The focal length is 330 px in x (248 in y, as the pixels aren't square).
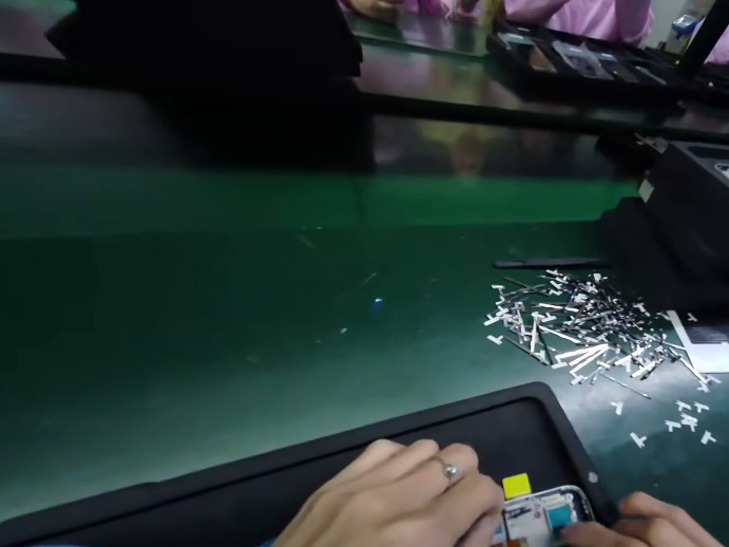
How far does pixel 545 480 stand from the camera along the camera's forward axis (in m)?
0.138

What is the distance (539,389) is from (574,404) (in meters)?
0.036

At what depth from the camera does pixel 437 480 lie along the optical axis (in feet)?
0.369

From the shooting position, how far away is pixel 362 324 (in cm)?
24.7

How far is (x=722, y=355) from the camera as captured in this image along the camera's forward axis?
0.549 feet

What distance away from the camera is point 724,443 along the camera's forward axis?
126mm

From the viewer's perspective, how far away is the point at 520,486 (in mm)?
140

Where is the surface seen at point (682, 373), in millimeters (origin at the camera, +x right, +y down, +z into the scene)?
(218, 96, 166)

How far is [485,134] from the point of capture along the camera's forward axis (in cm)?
137.9

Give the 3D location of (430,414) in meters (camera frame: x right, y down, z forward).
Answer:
(0.030, 0.100, 0.176)

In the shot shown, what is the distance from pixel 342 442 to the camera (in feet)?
0.583

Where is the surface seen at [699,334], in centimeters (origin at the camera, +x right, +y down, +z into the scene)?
(25.8, 6.3, 18.4)

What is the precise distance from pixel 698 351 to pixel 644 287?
0.283 feet

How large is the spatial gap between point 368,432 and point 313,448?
2.4 centimetres

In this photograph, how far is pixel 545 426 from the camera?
0.153 metres

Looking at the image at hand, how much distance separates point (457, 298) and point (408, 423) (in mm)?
119
